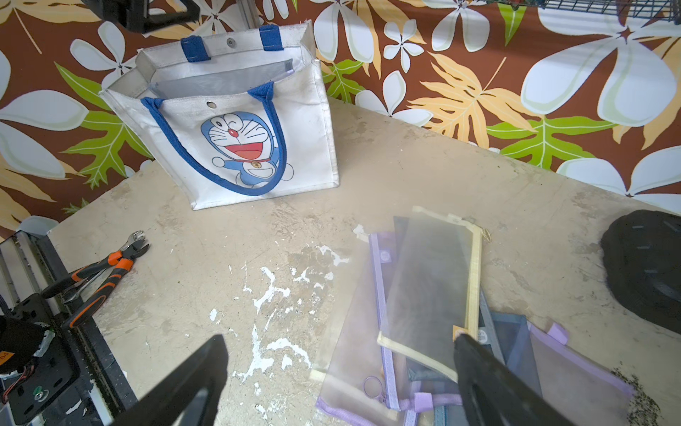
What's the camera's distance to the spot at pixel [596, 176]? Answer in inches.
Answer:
18.1
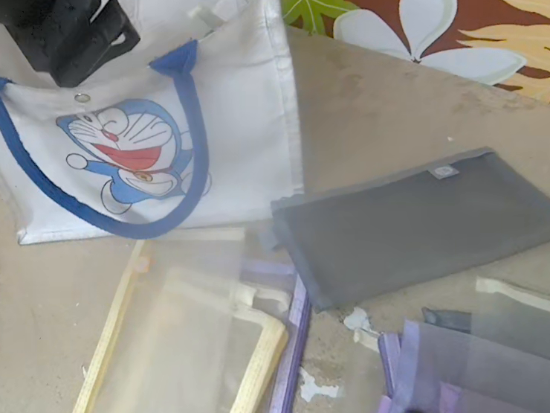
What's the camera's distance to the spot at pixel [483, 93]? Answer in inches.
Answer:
24.9
